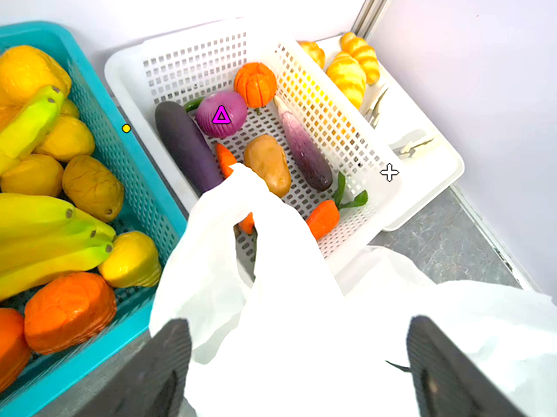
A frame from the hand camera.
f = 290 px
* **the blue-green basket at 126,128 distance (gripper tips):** 30 cm
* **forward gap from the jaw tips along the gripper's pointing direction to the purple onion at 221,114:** 33 cm
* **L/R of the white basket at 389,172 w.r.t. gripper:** Right
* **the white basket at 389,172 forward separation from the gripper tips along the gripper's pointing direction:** 30 cm
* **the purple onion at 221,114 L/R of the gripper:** Left
